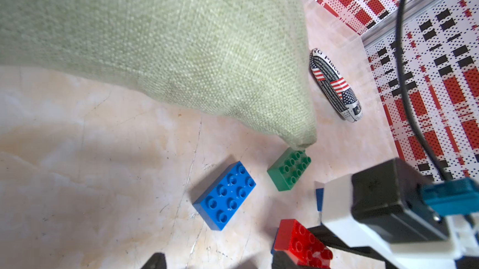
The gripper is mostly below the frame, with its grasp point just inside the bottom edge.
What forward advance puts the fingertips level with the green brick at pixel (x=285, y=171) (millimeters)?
137 mm
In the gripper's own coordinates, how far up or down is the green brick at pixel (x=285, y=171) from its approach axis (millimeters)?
32 mm down
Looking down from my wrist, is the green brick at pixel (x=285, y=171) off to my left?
nope
